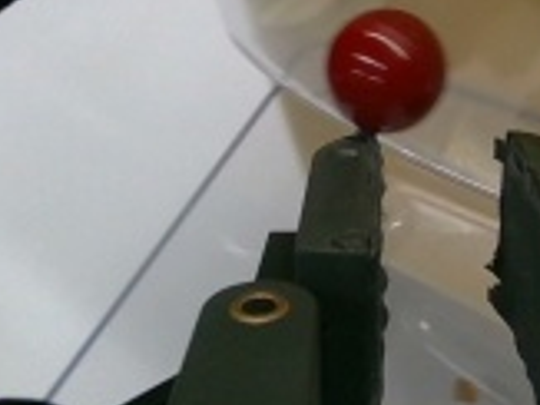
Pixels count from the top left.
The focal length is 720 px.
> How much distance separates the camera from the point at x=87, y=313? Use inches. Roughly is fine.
about 10 inches
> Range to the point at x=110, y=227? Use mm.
about 280 millimetres
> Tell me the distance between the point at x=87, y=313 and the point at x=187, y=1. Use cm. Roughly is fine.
about 17 centimetres
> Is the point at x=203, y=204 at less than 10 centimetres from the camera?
no
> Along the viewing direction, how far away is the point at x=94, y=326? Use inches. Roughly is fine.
about 10 inches
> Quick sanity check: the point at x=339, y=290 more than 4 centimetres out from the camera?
yes
